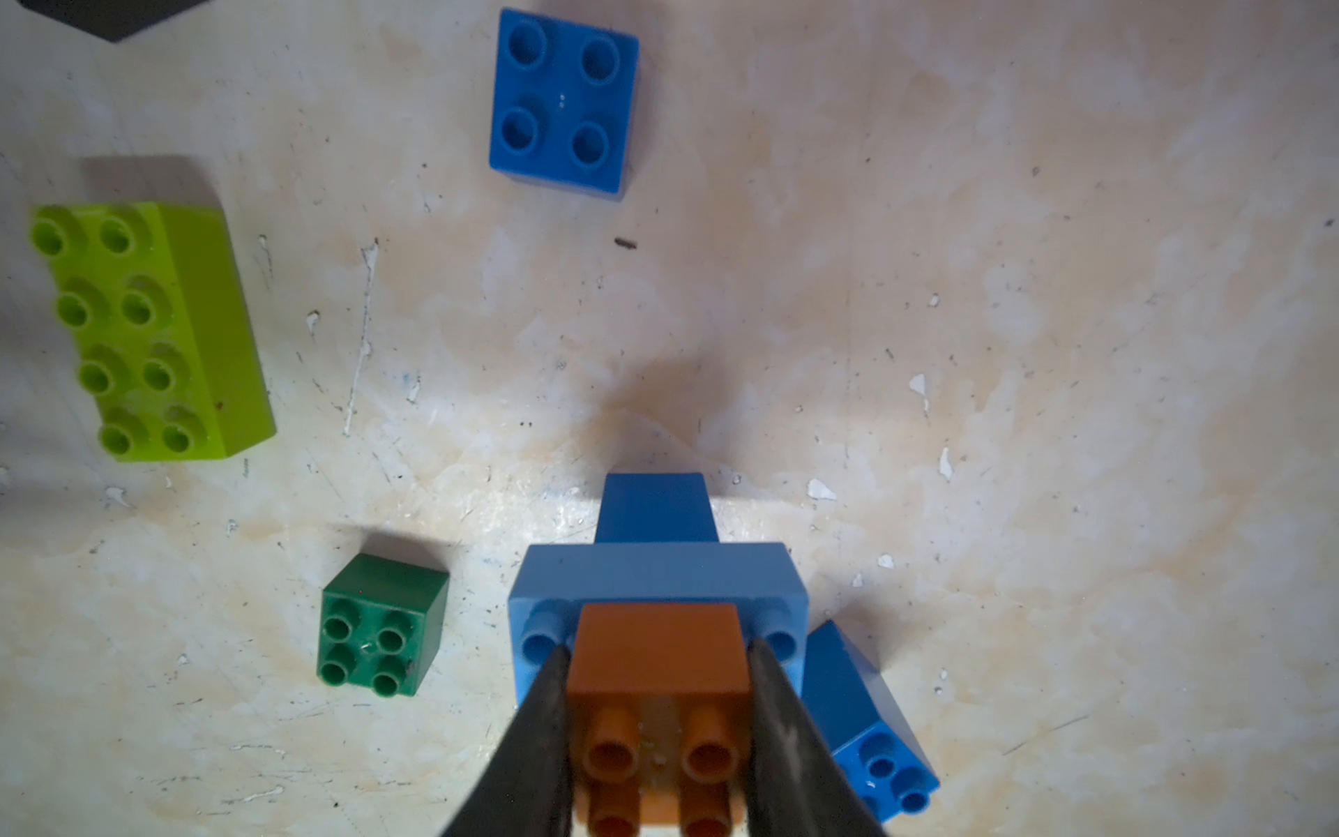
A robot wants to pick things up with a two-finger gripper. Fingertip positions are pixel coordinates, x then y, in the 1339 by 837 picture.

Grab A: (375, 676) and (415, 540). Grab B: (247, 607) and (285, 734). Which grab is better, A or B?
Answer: A

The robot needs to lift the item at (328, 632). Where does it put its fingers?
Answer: [[315, 596], [473, 631]]

